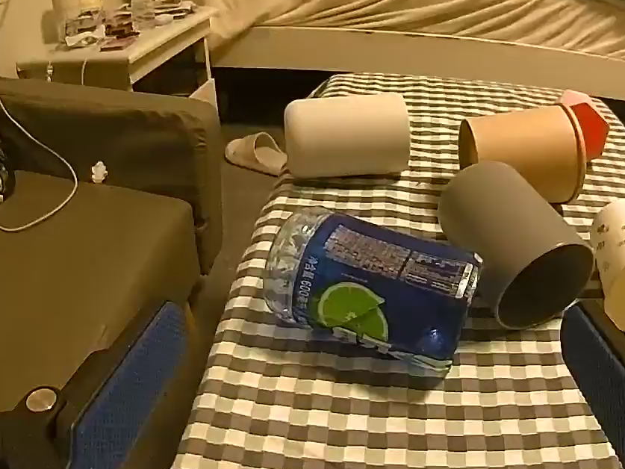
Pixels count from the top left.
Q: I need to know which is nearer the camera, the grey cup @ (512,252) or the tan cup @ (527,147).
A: grey cup
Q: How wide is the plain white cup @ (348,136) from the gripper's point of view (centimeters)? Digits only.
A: 6.8
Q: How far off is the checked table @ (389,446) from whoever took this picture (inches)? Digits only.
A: 7.8
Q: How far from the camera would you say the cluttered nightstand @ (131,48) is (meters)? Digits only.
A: 0.892
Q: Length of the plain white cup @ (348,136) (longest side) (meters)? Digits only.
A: 0.102
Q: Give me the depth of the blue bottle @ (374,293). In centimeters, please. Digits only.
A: 21.9
